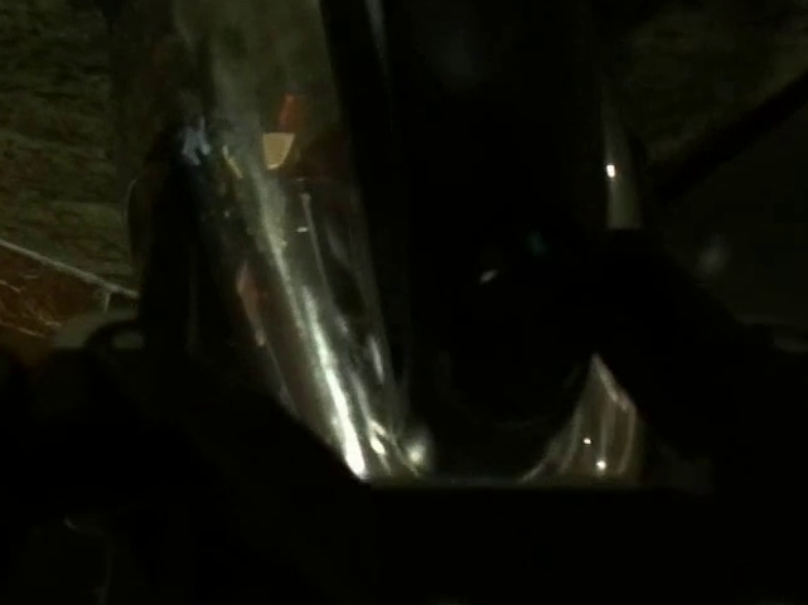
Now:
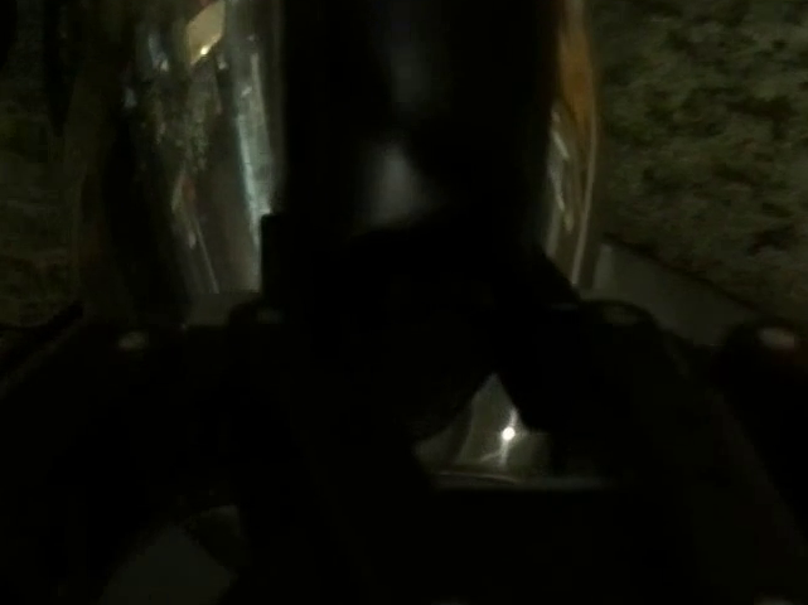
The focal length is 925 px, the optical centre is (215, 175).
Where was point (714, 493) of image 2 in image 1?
on the gripper
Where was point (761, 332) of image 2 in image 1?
on the gripper
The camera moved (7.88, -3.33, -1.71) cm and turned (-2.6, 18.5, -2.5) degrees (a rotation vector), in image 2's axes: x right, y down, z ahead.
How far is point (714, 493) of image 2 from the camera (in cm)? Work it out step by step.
Same point in image 1: it moves with the camera, so can't triangulate
Depth by eye ≈ 8.5 cm
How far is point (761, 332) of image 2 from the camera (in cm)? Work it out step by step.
Same point in image 1: it moves with the camera, so can't triangulate
Depth by eye ≈ 12.1 cm
